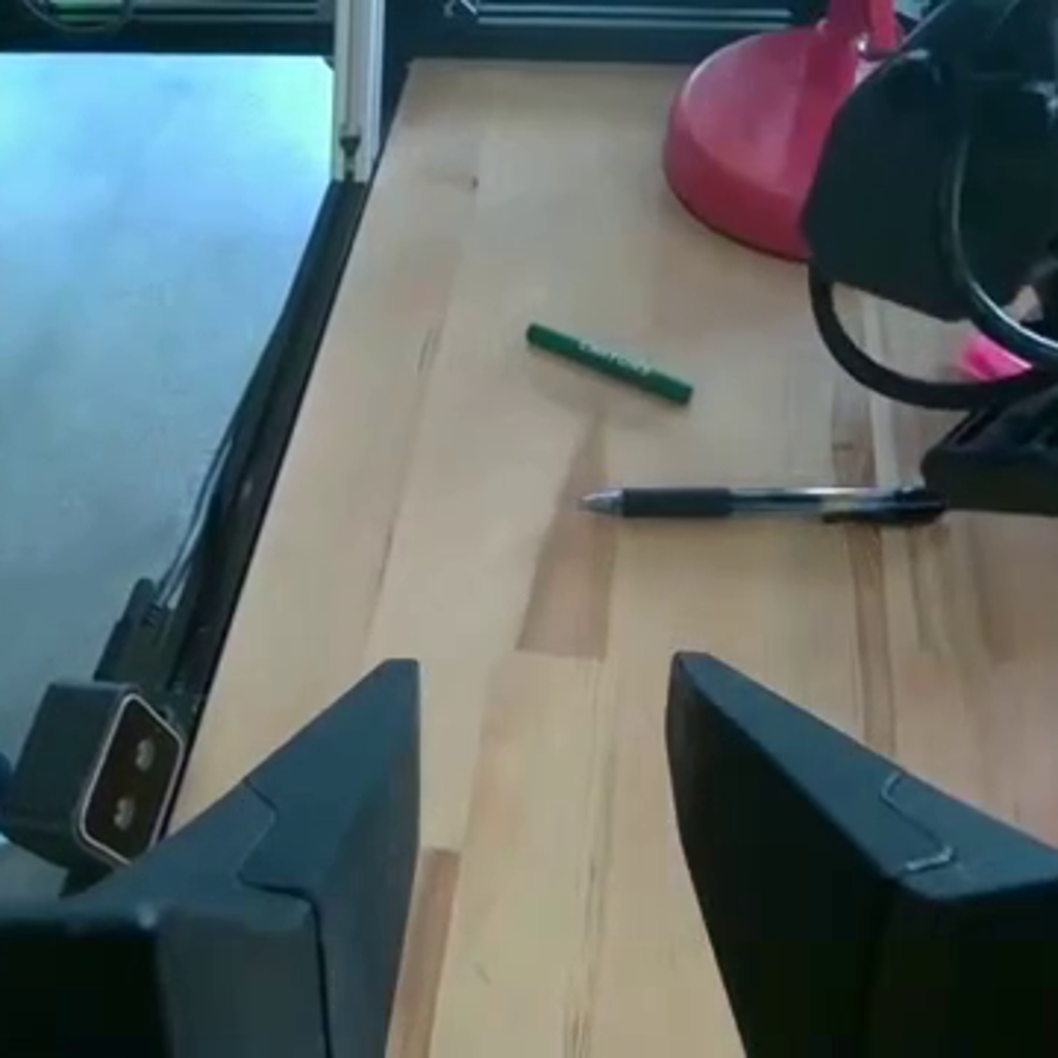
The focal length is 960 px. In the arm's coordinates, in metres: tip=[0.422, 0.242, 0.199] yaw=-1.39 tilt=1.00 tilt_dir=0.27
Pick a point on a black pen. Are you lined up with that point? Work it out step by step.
Black pen: pixel (759, 504)
Spot straight below the gripper: (574, 1016)
Offset right in the image ~ 0.078 m
Offset up in the image ~ 0.166 m
Image right, in the arm's axes = (cos(yaw), sin(yaw)) = (cos(-1.39), sin(-1.39)) = (0.180, -0.984)
Image up, in the arm's axes = (-sin(yaw), cos(yaw)) = (0.984, 0.180)
Move = offset right * image right + offset up * image up = 0.078 * (0.180, -0.984) + 0.166 * (0.984, 0.180) = (0.177, -0.047) m
Target = tip + move = (0.422, 0.242) + (0.177, -0.047) = (0.599, 0.195) m
Distance to move = sqrt(0.177**2 + (-0.047)**2) = 0.183 m
Lined up (within 0.02 m)? 0.183 >= 0.02, so no
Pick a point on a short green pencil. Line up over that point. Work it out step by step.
Short green pencil: pixel (609, 360)
Spot straight below the gripper: (574, 1016)
Offset right in the image ~ 0.031 m
Offset up in the image ~ 0.237 m
Image right, in the arm's axes = (cos(yaw), sin(yaw)) = (cos(-1.39), sin(-1.39)) = (0.180, -0.984)
Image up, in the arm's axes = (-sin(yaw), cos(yaw)) = (0.984, 0.180)
Move = offset right * image right + offset up * image up = 0.031 * (0.180, -0.984) + 0.237 * (0.984, 0.180) = (0.239, 0.012) m
Target = tip + move = (0.422, 0.242) + (0.239, 0.012) = (0.661, 0.254) m
Distance to move = sqrt(0.239**2 + 0.012**2) = 0.239 m
Lined up before the move (within 0.02 m)? 0.239 >= 0.02, so no
